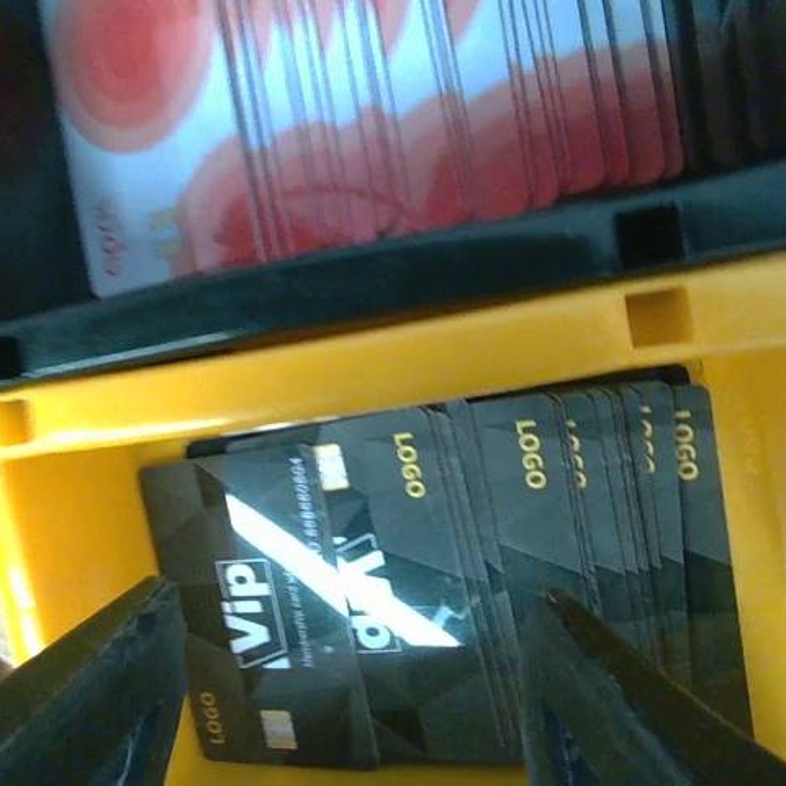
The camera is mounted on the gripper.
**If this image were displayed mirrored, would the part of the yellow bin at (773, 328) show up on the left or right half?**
left

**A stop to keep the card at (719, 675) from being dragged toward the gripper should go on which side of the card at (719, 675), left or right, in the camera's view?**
left

